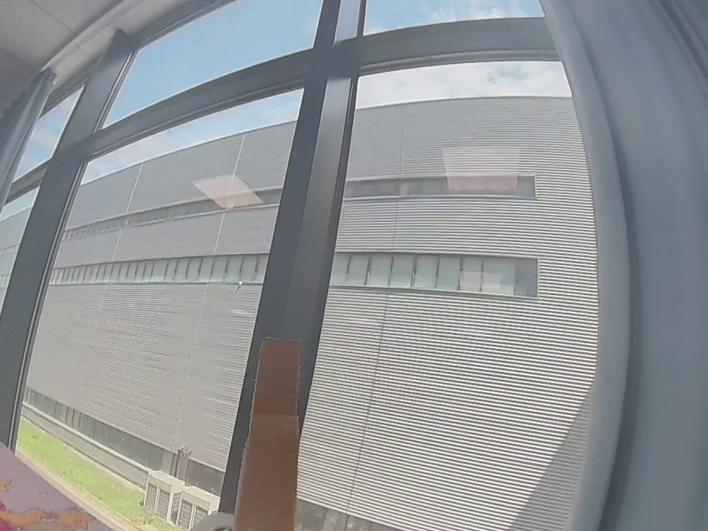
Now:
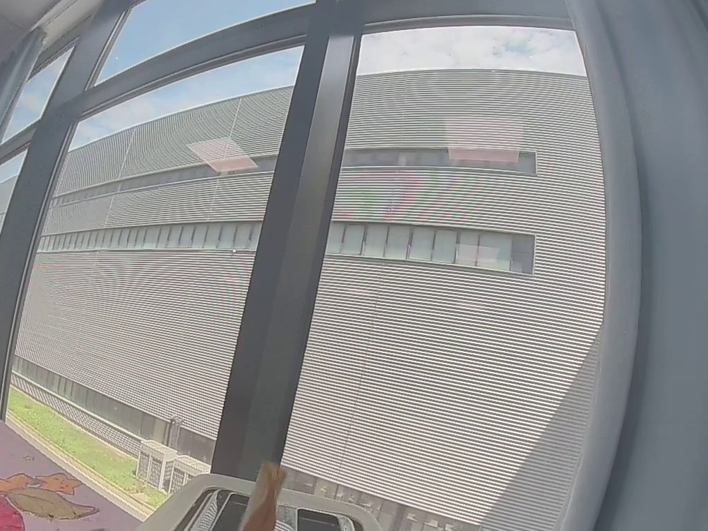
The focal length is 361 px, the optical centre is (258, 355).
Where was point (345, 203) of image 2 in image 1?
[349, 233]
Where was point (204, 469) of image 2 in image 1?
[213, 502]
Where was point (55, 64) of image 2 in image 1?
[65, 104]
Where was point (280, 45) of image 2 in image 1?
[280, 89]
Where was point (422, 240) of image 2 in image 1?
[426, 268]
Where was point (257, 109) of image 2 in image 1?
[260, 144]
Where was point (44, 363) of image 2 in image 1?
[53, 395]
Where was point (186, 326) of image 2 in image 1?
[195, 358]
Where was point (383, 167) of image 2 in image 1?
[385, 197]
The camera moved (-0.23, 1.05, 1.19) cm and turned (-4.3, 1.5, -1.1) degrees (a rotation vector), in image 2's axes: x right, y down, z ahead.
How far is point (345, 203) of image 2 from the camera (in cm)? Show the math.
Match in image 1: (349, 233)
Lens distortion: too large to triangulate
Depth ≈ 75.8 cm
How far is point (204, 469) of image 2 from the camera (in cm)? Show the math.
Match in image 1: (213, 502)
Lens distortion: small
Without the rotation = (213, 502) rotated by (4.3, -1.5, 1.1) degrees = (202, 471)
Parallax in x = 202 − 204 = -2 px, too small to triangulate
Depth ≈ 86.6 cm
